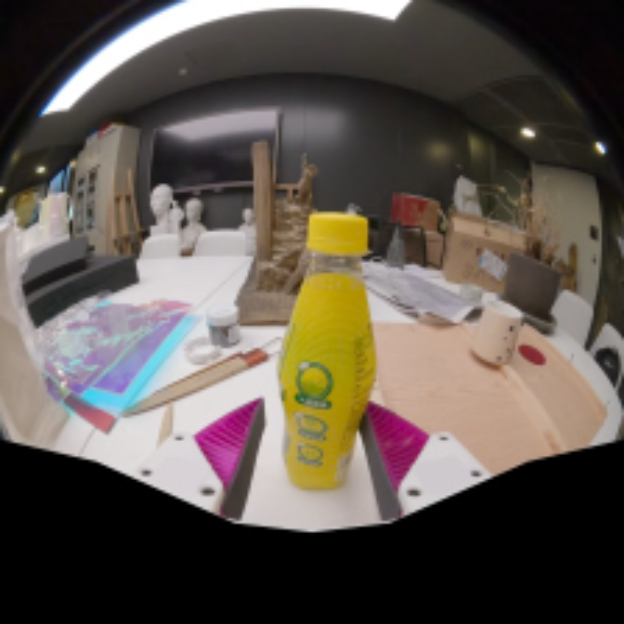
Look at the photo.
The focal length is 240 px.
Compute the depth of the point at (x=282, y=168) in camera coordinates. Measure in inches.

85.3

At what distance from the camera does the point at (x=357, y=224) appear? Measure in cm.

11.0

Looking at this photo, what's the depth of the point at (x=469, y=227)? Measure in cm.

80.6

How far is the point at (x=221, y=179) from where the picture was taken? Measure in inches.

82.8

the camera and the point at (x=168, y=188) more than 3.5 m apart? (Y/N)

N

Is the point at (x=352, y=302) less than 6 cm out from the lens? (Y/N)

N

